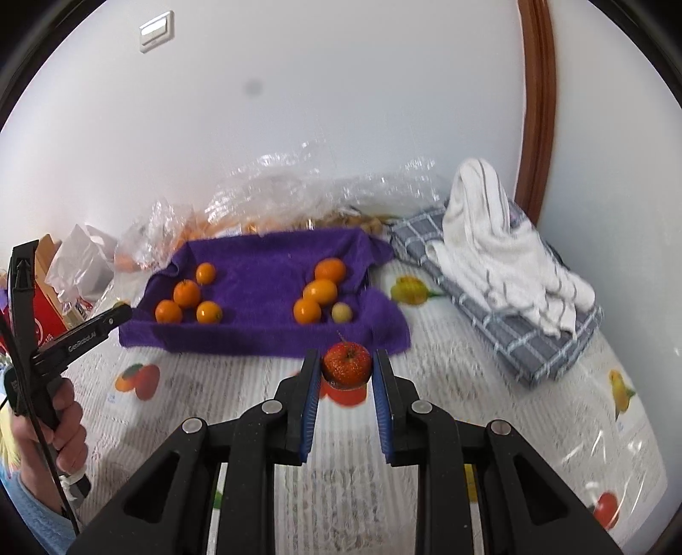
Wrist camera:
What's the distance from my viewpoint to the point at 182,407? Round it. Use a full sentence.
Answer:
From the lens, the point at 182,407 is about 22 cm away.
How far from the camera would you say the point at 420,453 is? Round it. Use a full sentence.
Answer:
The z-distance from the camera to the point at 420,453 is 7 cm.
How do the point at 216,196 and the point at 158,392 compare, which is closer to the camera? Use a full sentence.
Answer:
The nearer to the camera, of the point at 216,196 and the point at 158,392, is the point at 158,392.
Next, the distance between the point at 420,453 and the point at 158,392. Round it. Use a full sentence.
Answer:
The distance from the point at 420,453 to the point at 158,392 is 30 cm.
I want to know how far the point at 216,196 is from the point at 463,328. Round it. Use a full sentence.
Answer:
Measured in 3D, the distance from the point at 216,196 to the point at 463,328 is 47 cm.
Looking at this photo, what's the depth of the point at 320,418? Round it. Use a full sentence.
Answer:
The photo places the point at 320,418 at a depth of 22 cm.
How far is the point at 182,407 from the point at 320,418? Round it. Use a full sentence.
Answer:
The straight-line distance between the point at 182,407 and the point at 320,418 is 15 cm.
